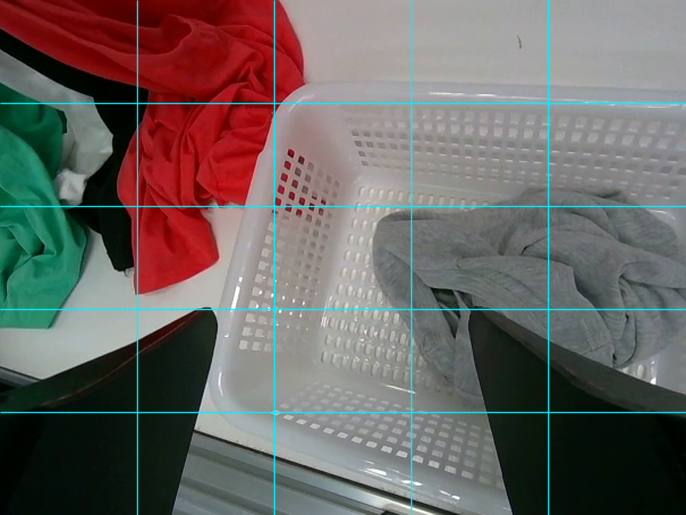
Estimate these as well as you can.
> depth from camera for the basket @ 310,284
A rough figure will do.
~39 cm.
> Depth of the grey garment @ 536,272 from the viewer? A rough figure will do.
~29 cm.
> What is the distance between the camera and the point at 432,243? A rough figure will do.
~32 cm.
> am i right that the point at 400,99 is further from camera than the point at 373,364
Nope.
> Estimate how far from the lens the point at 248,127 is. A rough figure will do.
~43 cm.
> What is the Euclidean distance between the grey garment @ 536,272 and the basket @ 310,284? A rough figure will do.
~19 cm.
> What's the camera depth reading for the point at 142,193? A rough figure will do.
~45 cm.
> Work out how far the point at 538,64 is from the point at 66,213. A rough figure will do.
~51 cm.
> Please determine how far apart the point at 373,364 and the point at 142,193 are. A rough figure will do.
~29 cm.
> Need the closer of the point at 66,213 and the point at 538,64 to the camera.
The point at 538,64.
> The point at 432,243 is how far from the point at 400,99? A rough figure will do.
~11 cm.
